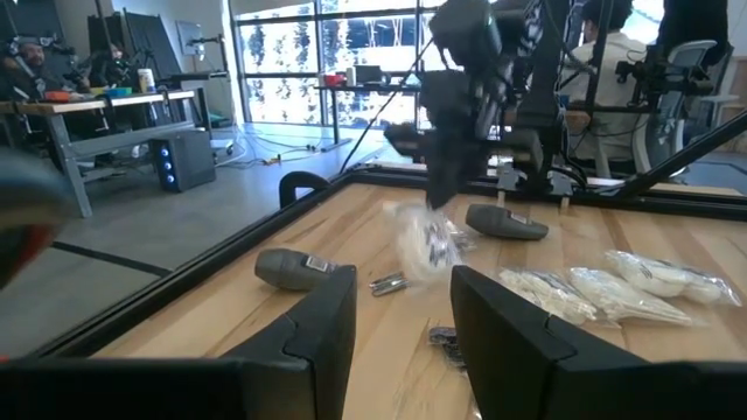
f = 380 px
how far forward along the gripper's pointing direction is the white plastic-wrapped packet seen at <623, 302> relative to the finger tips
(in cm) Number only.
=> 21.5
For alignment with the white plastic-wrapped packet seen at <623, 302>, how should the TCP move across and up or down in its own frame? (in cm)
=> right: 22.9, then down: 14.9
